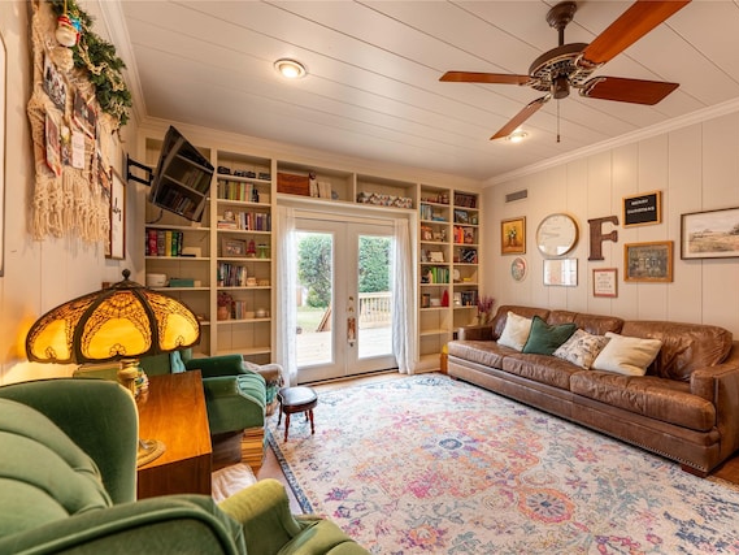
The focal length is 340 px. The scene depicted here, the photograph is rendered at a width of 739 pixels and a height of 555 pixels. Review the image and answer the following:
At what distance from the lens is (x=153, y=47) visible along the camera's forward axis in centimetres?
208

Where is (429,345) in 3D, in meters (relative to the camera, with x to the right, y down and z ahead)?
(0.87, 0.98, 4.95)

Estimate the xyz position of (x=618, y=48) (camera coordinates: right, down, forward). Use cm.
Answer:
(110, -101, 148)

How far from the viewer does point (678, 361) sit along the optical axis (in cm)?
271

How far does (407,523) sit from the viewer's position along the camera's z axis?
1792 mm

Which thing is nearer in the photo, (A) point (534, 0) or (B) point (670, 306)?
(A) point (534, 0)

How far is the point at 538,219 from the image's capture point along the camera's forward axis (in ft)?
13.8

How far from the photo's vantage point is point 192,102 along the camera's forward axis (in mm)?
2777

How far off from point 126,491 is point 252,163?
364 centimetres

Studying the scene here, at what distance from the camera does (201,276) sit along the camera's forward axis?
353 centimetres

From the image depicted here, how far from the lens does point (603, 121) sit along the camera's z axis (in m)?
2.98

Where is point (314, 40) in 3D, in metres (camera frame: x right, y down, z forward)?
(-0.31, -1.37, 2.00)

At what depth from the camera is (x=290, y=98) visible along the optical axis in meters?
2.66

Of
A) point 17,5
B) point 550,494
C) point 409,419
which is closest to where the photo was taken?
point 17,5

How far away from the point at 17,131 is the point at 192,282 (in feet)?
8.61

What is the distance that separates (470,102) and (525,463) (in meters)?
2.66

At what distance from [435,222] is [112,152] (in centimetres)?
365

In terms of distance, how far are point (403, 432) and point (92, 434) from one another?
2508mm

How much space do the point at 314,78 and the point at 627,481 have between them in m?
3.30

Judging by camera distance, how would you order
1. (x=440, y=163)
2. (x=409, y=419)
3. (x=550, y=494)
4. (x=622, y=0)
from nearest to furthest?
1. (x=622, y=0)
2. (x=550, y=494)
3. (x=409, y=419)
4. (x=440, y=163)

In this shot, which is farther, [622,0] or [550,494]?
[550,494]

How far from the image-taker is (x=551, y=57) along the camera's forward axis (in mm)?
1665

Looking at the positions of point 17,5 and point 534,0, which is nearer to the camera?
point 17,5
